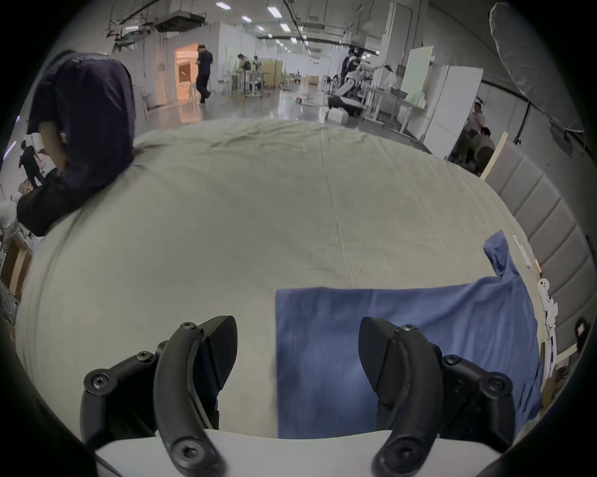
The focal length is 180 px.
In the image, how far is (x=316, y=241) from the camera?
0.221 m

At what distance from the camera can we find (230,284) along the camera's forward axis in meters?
0.173

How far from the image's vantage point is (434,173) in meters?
0.462

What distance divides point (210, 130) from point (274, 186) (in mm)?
425

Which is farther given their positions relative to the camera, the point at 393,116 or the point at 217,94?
the point at 217,94

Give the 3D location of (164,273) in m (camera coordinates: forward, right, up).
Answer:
(0.167, -0.157, -0.040)

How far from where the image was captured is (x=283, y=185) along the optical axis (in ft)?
0.963

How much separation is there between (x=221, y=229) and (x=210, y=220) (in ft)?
0.088

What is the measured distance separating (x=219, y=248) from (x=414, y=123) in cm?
428.9

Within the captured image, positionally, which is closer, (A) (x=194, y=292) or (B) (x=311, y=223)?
(A) (x=194, y=292)

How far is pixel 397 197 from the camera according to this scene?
0.316 meters

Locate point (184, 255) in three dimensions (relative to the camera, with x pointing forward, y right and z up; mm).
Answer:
(186, -139, -20)

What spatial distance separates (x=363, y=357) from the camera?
98 millimetres

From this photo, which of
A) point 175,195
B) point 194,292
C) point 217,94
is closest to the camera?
point 194,292

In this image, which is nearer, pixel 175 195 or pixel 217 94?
pixel 175 195

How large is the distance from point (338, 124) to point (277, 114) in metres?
1.054

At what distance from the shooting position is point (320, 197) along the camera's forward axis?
281mm

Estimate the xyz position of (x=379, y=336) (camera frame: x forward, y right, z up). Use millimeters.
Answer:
(85, 46, -56)

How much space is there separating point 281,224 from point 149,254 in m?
0.185

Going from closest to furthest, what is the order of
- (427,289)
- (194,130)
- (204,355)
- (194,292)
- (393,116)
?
(204,355), (194,292), (427,289), (194,130), (393,116)

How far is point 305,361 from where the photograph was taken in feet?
0.433

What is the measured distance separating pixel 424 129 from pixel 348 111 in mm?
1515

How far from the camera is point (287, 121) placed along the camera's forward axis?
1.858 ft
